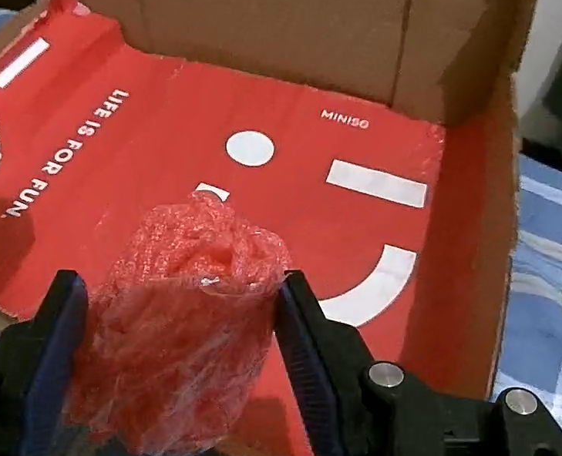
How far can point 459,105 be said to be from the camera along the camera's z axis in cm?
31.8

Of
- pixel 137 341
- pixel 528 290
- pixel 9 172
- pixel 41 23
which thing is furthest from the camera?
pixel 41 23

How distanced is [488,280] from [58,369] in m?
0.179

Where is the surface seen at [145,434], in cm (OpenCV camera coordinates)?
(-3.1, 5.3, 10.9)

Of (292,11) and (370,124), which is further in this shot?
(370,124)

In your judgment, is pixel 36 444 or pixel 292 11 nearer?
pixel 36 444

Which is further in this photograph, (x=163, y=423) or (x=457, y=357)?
(x=457, y=357)

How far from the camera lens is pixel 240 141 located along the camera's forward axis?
1.044 feet

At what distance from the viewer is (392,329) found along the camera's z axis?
9.58 inches

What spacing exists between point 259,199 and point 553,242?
200 millimetres

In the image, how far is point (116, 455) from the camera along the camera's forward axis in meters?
0.195

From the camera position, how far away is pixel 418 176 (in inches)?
12.25

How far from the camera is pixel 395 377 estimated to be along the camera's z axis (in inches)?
3.27

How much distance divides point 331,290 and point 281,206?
64 mm

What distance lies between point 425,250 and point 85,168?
225 millimetres

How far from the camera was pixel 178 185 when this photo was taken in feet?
0.955

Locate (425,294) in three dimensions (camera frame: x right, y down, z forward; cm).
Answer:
(8.1, 3.8, 25.3)

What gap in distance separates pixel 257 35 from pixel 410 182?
6.10 inches

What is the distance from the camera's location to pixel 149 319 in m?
0.106

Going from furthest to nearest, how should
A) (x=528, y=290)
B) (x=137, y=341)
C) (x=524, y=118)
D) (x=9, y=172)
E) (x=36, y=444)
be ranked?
1. (x=524, y=118)
2. (x=9, y=172)
3. (x=528, y=290)
4. (x=137, y=341)
5. (x=36, y=444)

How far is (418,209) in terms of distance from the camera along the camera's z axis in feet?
0.965

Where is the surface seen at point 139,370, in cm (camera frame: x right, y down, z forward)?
(-3.2, 3.5, 10.7)
